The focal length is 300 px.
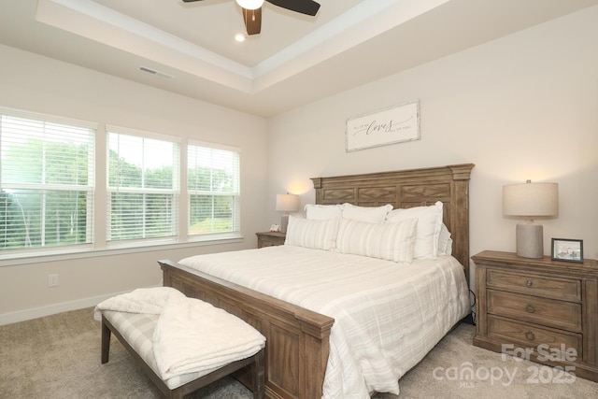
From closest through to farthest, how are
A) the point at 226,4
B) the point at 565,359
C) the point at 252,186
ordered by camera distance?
the point at 565,359 < the point at 226,4 < the point at 252,186

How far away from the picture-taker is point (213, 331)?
5.09 feet

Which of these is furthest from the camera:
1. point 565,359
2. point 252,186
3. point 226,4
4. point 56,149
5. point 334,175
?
point 252,186

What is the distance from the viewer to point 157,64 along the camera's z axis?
10.5 ft

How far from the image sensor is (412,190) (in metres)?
3.27

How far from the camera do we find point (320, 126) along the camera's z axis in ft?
14.2

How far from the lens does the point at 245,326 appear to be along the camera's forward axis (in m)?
1.66

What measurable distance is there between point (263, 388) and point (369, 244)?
1488 millimetres

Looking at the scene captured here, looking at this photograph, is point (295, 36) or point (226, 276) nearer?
point (226, 276)

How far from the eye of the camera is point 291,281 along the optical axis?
6.25 feet

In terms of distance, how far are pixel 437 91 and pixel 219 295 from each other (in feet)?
9.56

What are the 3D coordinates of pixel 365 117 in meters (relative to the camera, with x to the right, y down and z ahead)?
(0.83, -1.03, 3.73)

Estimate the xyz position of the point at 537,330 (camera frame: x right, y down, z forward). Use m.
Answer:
(1.73, 0.95, 2.16)

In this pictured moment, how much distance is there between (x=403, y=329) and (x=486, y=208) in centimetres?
170

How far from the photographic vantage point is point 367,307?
162 centimetres

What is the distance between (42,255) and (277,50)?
339 cm

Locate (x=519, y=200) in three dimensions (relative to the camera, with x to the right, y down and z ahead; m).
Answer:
(1.72, 0.01, 2.32)

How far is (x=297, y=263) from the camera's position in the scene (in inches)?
99.8

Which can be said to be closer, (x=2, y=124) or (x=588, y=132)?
(x=588, y=132)

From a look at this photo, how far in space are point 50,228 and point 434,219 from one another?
394cm

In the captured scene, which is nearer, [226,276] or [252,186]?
[226,276]

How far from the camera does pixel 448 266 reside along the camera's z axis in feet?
8.34

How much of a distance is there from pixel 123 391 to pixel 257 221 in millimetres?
3318
